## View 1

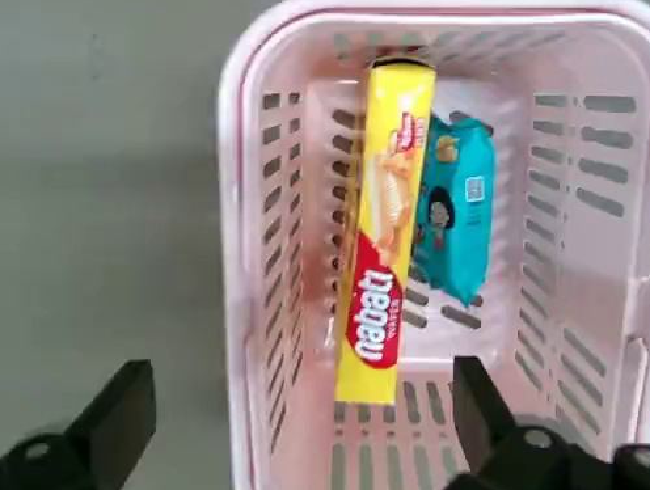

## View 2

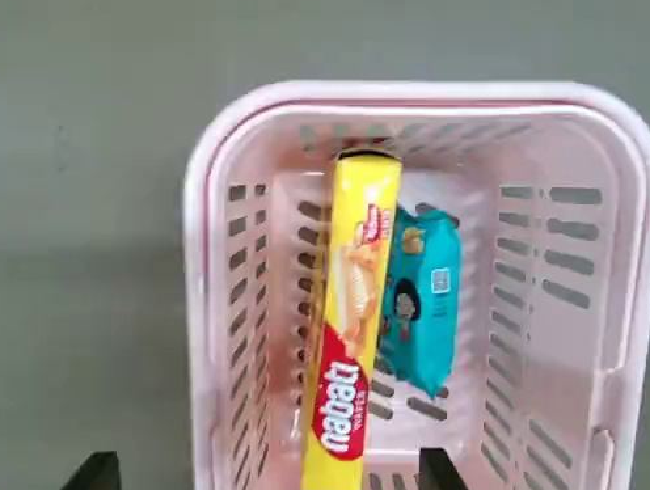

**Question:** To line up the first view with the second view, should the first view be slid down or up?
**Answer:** Down

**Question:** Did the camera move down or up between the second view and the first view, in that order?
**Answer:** Down

